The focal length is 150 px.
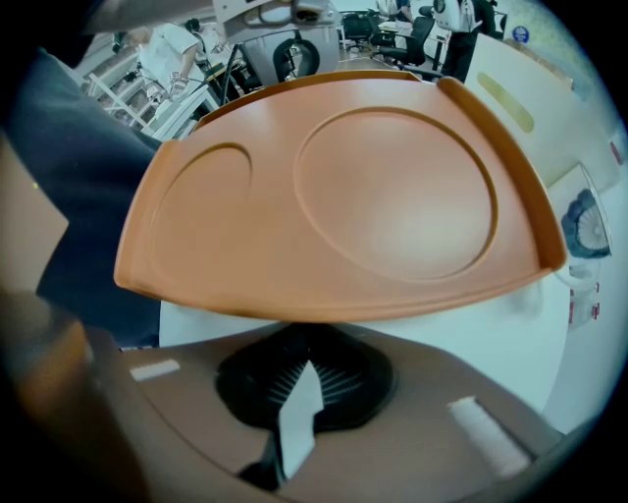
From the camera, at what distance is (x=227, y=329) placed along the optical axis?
116 mm

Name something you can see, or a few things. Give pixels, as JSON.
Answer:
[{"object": "lid", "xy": [343, 207]}]
